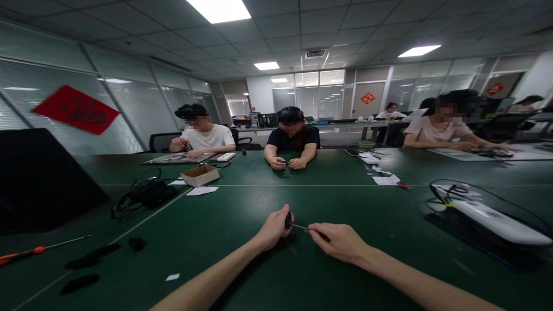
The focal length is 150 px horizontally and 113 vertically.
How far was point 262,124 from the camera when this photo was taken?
129.93 inches

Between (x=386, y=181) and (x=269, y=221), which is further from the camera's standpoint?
(x=386, y=181)

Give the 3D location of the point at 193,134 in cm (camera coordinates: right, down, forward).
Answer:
(-79.1, -26.8, 147.8)

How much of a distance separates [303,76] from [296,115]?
536.4cm

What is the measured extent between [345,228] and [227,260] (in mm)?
248

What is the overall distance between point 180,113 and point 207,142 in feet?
1.22

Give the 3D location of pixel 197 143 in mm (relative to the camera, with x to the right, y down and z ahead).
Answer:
(-770, -160, 1499)

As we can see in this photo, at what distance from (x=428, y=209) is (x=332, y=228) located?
0.36 m

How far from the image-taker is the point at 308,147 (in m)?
1.01

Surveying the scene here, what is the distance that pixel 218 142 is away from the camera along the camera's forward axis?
1428 mm

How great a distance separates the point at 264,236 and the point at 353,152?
924 millimetres

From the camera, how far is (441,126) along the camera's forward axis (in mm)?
1034

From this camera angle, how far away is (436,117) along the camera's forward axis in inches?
39.45

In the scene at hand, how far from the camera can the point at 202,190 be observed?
2.122 feet

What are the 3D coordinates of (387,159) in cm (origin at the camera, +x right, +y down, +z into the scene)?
(65.8, 3.4, 81.0)

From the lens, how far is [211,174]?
0.70m

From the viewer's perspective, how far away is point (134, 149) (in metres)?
3.91

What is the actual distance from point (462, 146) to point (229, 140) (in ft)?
5.65

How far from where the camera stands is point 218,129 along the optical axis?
4.596 feet
